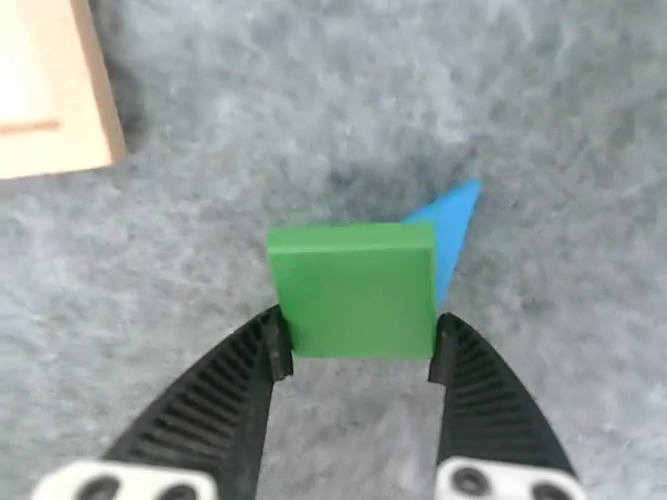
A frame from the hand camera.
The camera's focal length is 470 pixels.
the surface at x=458, y=182 depth value: 5.2 inches.
green square (x, y): x=351, y=286
point-to-point distance the surface at x=321, y=164–the light blue triangle located at x=450, y=223: 1.5 inches.
